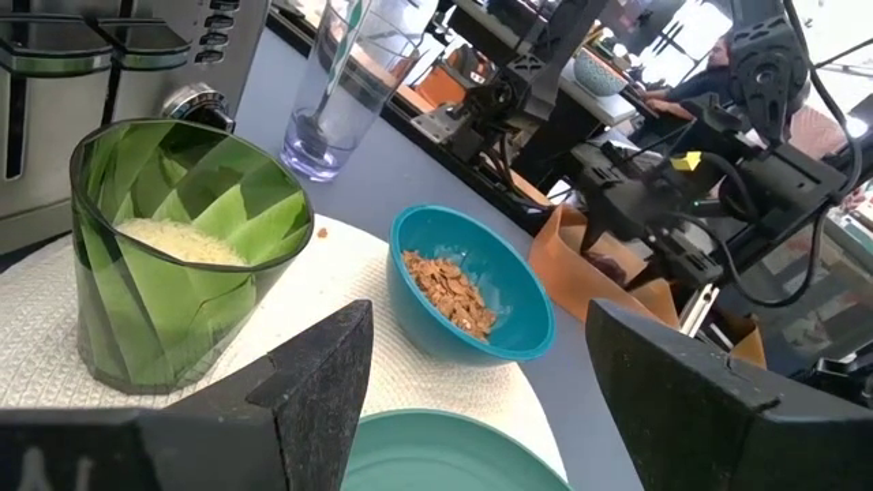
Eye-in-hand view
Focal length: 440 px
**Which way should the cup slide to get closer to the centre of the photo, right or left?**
right

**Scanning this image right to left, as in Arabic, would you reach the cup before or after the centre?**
after

